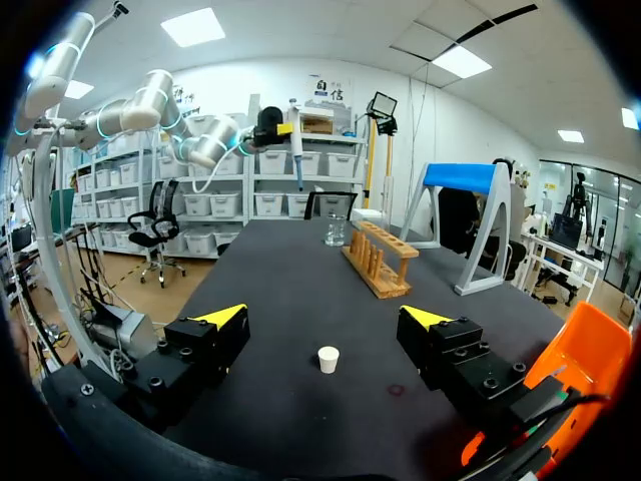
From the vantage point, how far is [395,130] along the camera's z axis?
6.506 feet

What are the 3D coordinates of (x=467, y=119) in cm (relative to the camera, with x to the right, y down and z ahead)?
(240.0, -194.4, 256.6)

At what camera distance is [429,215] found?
287.4cm

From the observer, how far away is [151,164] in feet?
5.98

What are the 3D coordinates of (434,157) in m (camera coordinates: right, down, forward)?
(1.605, -1.135, 2.662)

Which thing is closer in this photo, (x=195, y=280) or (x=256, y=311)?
(x=256, y=311)

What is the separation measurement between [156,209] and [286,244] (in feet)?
6.34

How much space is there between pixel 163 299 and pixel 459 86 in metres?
4.45

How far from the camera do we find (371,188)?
262.5 centimetres

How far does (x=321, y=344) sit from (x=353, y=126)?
2.66 m

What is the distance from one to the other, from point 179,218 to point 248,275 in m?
2.09

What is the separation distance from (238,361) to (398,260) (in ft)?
1.48

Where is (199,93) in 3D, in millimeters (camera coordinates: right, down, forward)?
(-1668, -1888, 1981)

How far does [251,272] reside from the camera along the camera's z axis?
1.358 feet

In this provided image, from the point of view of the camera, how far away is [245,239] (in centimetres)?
61.7

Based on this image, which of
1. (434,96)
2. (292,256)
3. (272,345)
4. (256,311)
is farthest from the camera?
(434,96)

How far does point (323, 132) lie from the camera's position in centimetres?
206.1

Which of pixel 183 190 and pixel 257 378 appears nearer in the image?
pixel 257 378

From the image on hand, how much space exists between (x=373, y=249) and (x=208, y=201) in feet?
6.60

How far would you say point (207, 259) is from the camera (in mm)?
2204

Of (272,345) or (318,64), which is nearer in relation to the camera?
(272,345)

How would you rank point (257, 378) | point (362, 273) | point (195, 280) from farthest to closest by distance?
1. point (195, 280)
2. point (362, 273)
3. point (257, 378)

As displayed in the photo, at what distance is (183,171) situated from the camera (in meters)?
1.84
